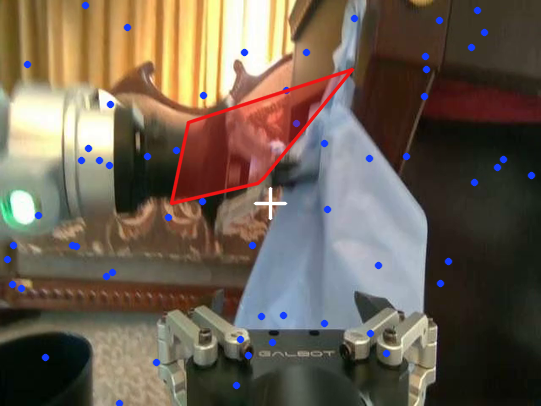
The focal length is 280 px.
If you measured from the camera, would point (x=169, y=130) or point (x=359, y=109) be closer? point (x=169, y=130)
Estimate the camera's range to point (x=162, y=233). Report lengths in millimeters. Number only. 935
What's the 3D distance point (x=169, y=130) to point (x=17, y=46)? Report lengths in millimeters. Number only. 2959
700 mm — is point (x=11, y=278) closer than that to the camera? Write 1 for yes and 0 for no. 0
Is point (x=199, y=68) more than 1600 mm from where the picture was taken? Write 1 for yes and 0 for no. 1
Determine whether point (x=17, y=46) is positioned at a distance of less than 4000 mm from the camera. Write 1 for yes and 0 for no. 1
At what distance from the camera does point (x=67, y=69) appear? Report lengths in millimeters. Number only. 2288
